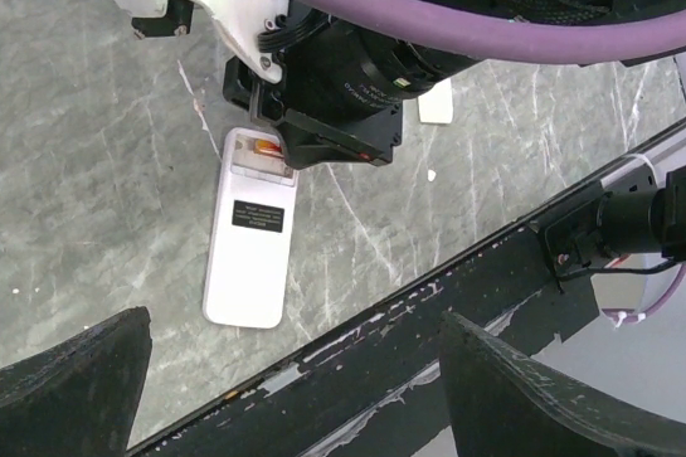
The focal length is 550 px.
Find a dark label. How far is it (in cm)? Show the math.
Location: (254, 215)
Edges: (234, 212), (282, 220)
Span in the image = √((282 − 234)² + (220 − 212)²) = 49 px
Real span ≈ 3.4 cm
Depth = focal length × real span / span in the image = 550 × 3.4 / 49 = 38.2 cm
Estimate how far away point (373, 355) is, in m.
0.427
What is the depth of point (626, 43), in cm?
14.3
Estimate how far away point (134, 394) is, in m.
0.137
